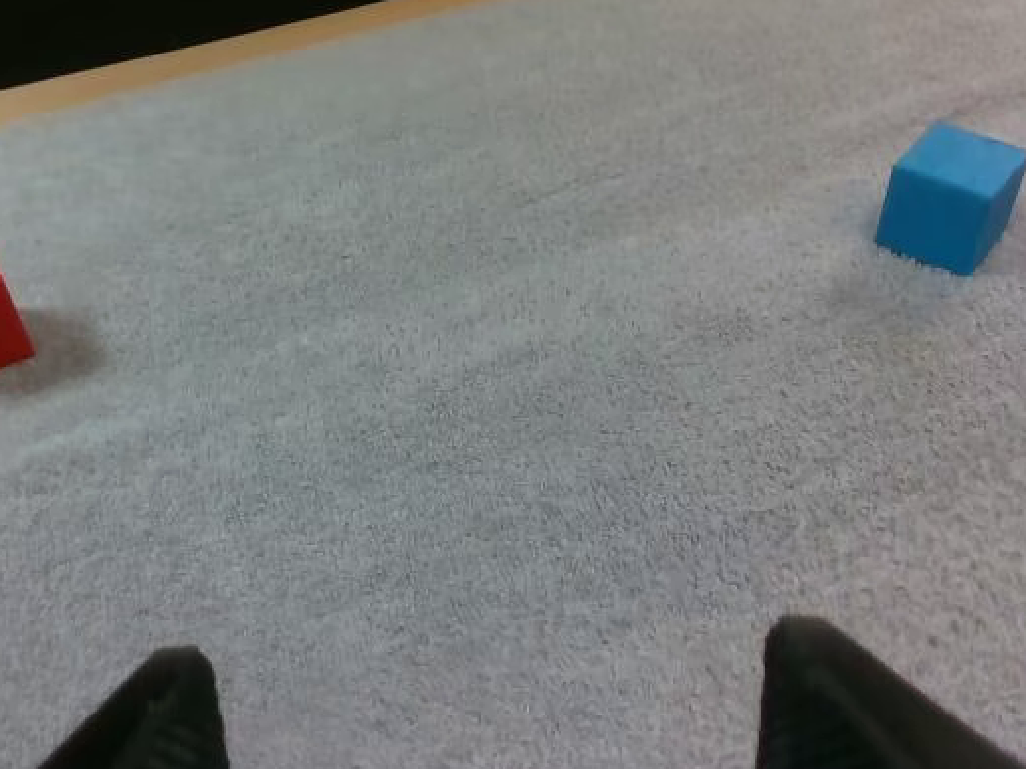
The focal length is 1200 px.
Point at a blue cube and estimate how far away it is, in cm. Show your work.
Pixel: (955, 197)
Opposite edges: (927, 265), (972, 131)
Apparent size = sqrt((972 - 927)**2 + (265 - 131)**2) = 141 px
True size ~ 5.4 cm
Depth = focal length * true size / apparent size = 1200 * 5.4 / 141 = 46.0 cm
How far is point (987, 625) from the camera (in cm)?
35.0
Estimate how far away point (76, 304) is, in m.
0.50
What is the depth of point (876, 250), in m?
0.48
